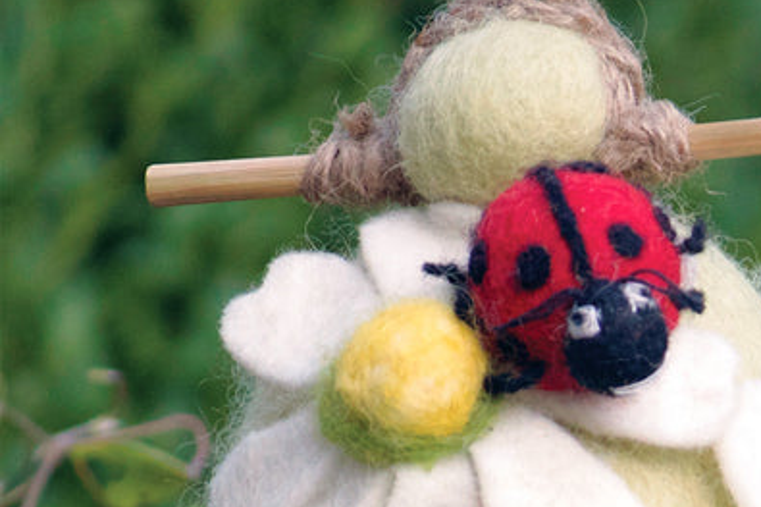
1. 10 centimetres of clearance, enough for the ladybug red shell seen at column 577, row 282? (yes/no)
yes
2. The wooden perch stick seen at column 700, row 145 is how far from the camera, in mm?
601 millimetres
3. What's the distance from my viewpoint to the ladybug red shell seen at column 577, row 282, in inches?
21.8 inches
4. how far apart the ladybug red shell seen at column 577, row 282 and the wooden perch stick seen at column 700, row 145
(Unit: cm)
6.3 centimetres
